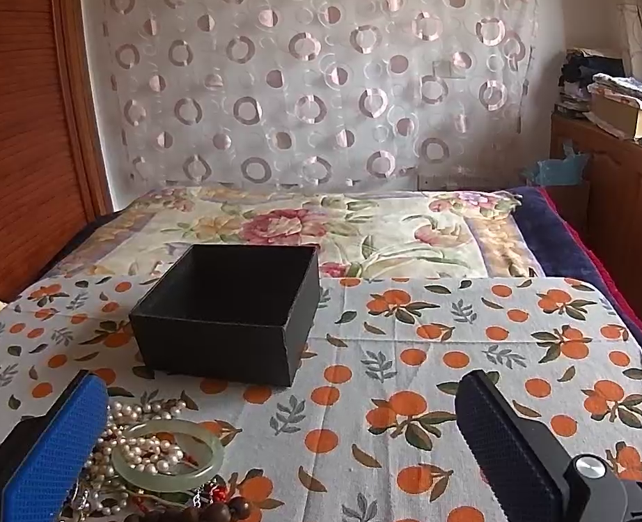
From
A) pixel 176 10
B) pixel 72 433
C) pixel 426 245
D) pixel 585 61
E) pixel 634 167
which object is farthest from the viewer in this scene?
pixel 176 10

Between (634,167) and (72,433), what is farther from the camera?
(634,167)

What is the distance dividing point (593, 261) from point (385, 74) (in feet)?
4.604

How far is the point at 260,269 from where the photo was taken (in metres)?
0.405

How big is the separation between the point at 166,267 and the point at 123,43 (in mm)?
1617

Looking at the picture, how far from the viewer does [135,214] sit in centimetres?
135.2

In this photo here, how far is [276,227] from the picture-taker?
1.283m

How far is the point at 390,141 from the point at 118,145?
1.509 metres

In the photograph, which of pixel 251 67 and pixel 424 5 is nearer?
pixel 424 5

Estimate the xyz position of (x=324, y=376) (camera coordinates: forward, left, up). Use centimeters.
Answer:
(32.1, -0.4, -8.8)

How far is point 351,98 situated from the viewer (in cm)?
203.5

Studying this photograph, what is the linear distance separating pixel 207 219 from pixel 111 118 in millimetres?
1303

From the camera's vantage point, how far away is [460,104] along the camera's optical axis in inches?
78.08

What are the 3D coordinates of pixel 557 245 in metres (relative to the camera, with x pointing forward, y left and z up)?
(1.062, -0.658, 0.040)

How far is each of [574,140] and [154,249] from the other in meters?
1.884

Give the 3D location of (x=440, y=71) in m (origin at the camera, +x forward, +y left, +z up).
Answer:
(1.925, -0.607, 0.929)

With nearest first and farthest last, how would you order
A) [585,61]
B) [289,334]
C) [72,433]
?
[72,433]
[289,334]
[585,61]

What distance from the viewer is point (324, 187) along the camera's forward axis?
225.1 cm

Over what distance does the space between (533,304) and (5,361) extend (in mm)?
523

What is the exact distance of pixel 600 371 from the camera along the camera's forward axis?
29.0 cm

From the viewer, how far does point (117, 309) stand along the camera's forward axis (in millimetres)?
418

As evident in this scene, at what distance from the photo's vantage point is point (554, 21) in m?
1.731

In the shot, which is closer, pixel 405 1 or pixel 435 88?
pixel 405 1
